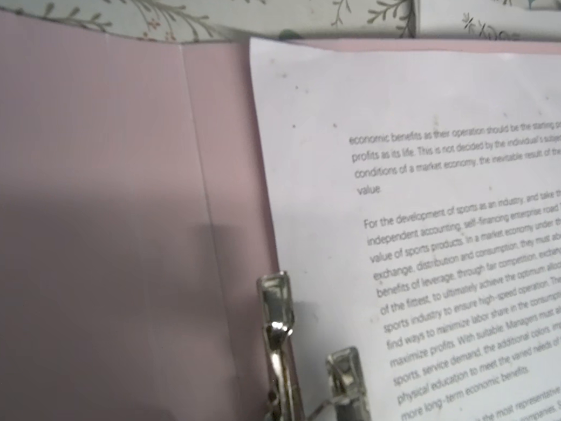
Prompt: is point column 403, row 12 behind point column 232, row 286 depth-wise
Return a boolean.
Response: True

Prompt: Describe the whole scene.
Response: An open pink folder lies on a pale surface with a leafy pattern. A white page of printed English text about sports as an industry sits on its right side, running out of view. Shiny metal clip parts are near the bottom, and a shadow falls across the lower part of the folder.

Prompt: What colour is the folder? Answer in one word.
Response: Pink

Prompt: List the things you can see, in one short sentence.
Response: There is an open folder, a printed sheet of paper, shiny metal clip parts and a patterned surface behind them.

Prompt: Which has more distance from the camera: point column 549, row 277 or the metal clip seen at column 280, row 353?
Response: Point column 549, row 277

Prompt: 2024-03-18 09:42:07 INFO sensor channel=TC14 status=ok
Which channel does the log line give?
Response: The log line gives channel TC14.

